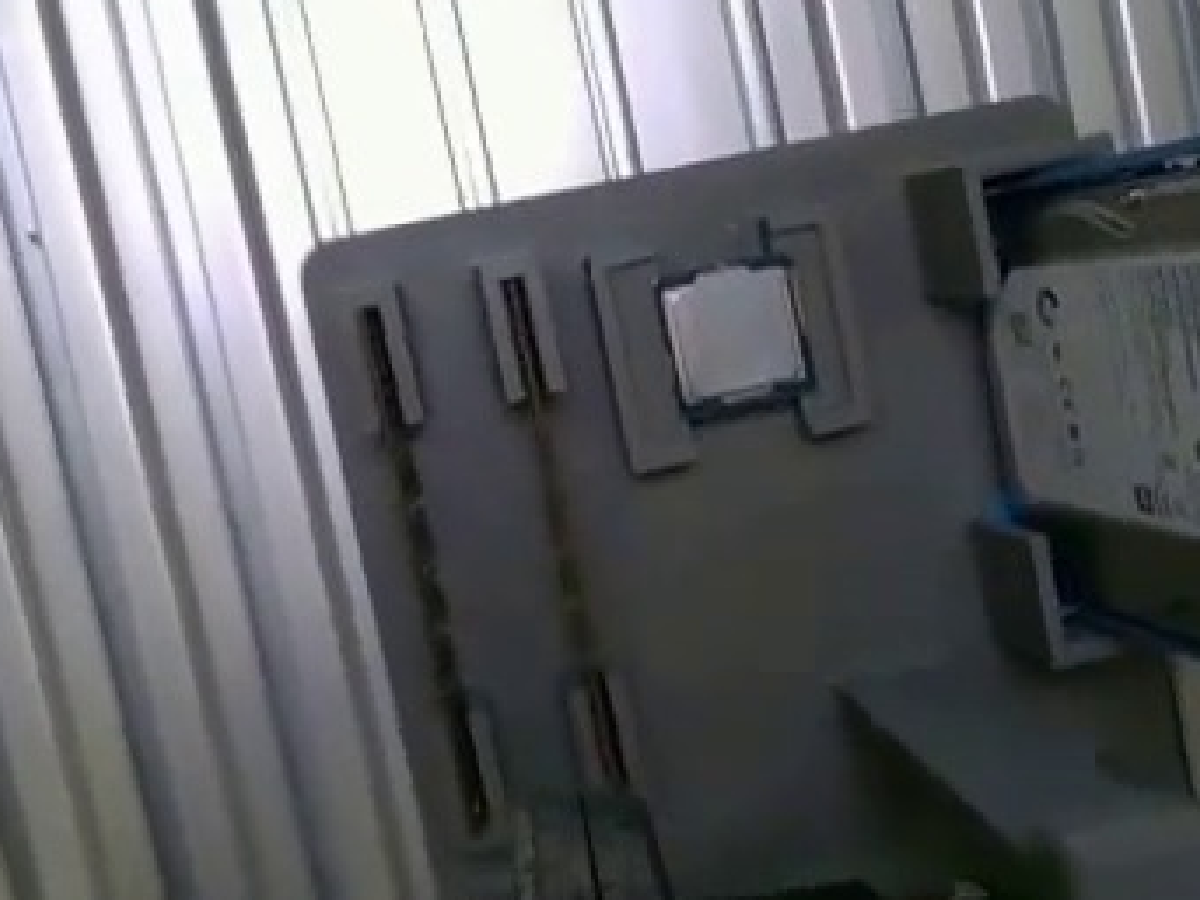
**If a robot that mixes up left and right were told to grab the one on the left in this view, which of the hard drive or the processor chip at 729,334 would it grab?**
The hard drive.

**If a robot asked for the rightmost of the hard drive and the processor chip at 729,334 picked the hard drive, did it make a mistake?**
No.

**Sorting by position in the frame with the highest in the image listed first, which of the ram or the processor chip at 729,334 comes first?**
The processor chip.

